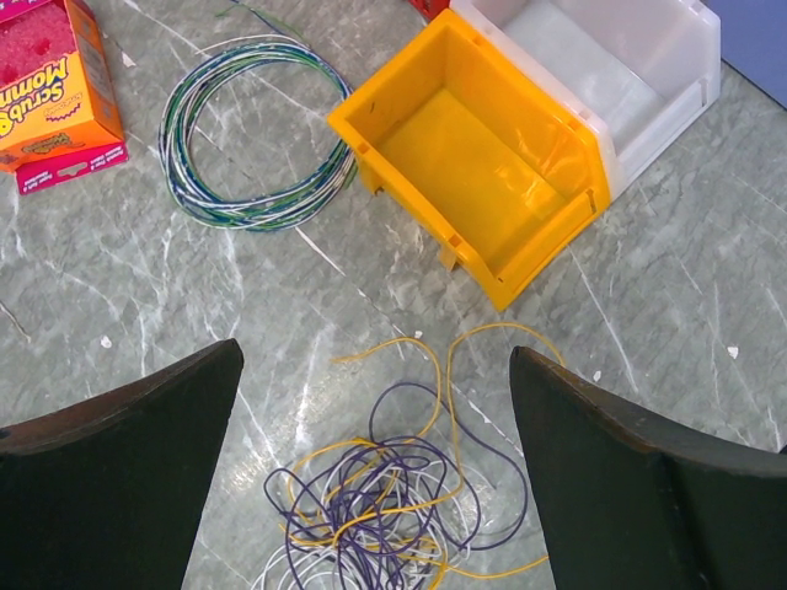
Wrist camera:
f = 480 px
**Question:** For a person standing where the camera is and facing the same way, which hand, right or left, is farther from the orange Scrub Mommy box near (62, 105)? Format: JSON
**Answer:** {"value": "right"}

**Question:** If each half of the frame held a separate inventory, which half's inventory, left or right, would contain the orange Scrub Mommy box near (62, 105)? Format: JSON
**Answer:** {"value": "left"}

